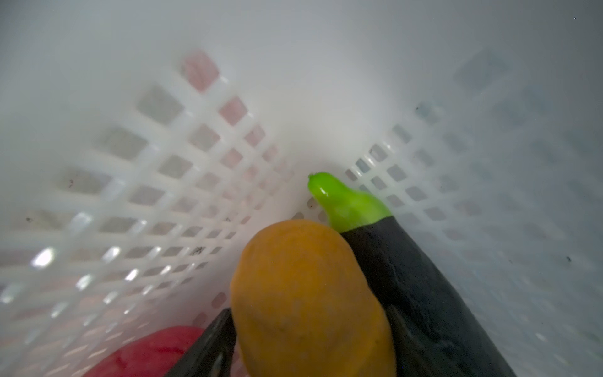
Question: Find: distance between gripper tips and the white basket at 438,100. I need it in centimetres.
Answer: 9.1

